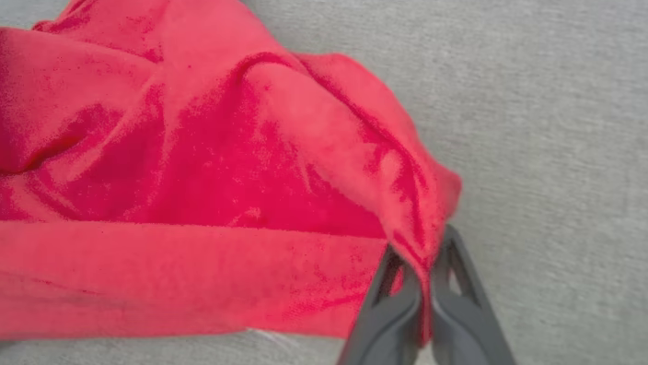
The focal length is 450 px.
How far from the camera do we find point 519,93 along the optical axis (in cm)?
19.4

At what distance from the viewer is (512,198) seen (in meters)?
0.171

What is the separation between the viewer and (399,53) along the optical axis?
22.6cm

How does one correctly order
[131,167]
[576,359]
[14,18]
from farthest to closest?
[14,18] > [131,167] > [576,359]

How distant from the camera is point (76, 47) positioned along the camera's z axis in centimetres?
24.7

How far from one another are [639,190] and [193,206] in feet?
0.594

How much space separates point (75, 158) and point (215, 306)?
0.103 m

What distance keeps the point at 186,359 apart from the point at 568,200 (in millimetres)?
164

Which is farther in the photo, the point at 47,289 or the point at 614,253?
the point at 47,289

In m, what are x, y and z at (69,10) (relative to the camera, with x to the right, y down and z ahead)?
(-0.143, -0.098, 0.292)

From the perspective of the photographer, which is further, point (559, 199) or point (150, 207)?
point (150, 207)

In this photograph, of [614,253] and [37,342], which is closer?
[614,253]

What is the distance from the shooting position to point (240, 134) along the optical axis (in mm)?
184

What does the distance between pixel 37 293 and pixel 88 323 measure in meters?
0.021

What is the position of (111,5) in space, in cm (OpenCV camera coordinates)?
(-11.5, -9.7, 27.9)

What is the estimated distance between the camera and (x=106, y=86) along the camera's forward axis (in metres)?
0.236

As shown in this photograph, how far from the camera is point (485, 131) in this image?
0.622ft

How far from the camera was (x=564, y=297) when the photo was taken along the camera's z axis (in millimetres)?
148

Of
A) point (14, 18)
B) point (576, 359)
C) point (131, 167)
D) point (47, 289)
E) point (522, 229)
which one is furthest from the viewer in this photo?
point (14, 18)

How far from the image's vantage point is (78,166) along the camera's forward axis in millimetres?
218

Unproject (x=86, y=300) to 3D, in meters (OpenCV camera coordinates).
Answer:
(-0.089, 0.045, 0.187)

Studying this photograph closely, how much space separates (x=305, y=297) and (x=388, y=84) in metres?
0.110

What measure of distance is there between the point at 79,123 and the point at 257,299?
0.415 feet
